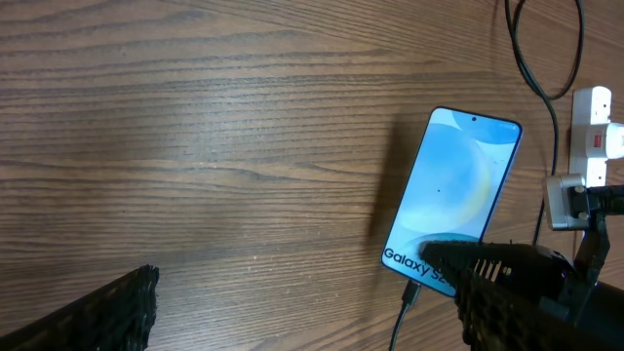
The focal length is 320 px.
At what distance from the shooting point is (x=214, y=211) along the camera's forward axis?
264 mm

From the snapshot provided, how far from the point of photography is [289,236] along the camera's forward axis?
0.966ft

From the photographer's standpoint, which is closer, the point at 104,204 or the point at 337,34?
the point at 104,204

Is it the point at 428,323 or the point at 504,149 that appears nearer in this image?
the point at 504,149

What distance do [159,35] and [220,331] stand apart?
0.809 feet

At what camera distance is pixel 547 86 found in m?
0.449

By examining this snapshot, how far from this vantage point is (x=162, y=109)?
0.793 feet

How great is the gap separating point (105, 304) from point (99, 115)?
197mm

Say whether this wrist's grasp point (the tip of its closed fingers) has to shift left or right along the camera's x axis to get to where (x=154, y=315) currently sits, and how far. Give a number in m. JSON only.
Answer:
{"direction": "left", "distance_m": 0.047}

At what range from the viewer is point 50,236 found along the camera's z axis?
218 mm

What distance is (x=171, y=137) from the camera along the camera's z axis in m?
0.246

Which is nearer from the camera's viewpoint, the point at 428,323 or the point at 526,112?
the point at 428,323

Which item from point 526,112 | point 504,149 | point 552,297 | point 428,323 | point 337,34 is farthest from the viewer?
point 526,112

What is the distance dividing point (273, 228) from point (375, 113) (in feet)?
0.508

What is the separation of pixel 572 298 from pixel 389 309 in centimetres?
18.7

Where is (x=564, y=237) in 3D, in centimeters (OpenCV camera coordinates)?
(39.7, 9.6, 49.5)

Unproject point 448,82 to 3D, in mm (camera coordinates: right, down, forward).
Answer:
(159, -110, 367)

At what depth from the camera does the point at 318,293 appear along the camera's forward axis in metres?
0.312

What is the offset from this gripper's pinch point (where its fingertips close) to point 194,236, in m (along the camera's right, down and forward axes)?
(-0.096, 0.015, 0.163)

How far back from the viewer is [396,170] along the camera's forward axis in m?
0.342

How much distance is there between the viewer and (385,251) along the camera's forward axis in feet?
0.982

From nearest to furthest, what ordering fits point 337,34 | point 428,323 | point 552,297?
point 552,297 < point 337,34 < point 428,323

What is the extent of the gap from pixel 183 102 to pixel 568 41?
0.546m

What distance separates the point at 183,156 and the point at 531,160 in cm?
45.7

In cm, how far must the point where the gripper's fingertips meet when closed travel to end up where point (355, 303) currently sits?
26.1

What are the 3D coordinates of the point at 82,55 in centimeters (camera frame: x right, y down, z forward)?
(-16.0, -8.4, 21.8)

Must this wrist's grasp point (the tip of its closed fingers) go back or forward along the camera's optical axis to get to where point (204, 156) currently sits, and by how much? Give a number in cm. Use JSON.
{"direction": "forward", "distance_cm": 16.2}
